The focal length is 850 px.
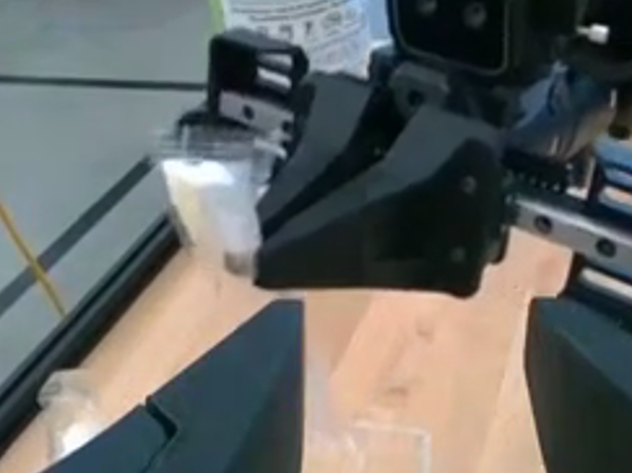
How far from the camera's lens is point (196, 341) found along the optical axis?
21.06 inches

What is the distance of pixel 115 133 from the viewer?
110.38 inches

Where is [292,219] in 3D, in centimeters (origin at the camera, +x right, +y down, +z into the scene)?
(-0.6, -0.5, 23.5)

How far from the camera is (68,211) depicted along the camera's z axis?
2.417 m

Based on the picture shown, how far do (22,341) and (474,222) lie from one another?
6.088 ft

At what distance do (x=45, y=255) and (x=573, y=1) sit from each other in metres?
2.128

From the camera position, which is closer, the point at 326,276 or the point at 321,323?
the point at 326,276

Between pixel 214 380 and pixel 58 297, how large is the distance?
207.5 centimetres

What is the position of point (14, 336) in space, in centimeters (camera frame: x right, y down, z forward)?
(-69.4, 22.8, 197.2)

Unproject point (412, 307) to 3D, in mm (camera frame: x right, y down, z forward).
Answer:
(60, 44, 530)

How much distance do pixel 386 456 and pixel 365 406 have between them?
3.6cm

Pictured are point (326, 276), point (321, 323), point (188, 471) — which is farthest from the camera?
point (321, 323)

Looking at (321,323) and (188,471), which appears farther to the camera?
(321,323)

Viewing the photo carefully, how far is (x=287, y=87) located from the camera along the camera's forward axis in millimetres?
303

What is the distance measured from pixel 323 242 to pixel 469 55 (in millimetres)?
81

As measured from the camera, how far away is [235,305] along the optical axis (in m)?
0.559

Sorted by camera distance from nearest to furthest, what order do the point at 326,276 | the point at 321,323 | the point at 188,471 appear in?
the point at 188,471 < the point at 326,276 < the point at 321,323

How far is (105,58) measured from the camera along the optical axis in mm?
3408

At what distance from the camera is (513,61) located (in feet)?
0.849

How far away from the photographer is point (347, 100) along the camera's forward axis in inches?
10.65

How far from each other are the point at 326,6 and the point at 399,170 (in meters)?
0.311

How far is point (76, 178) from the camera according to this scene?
2.578 meters
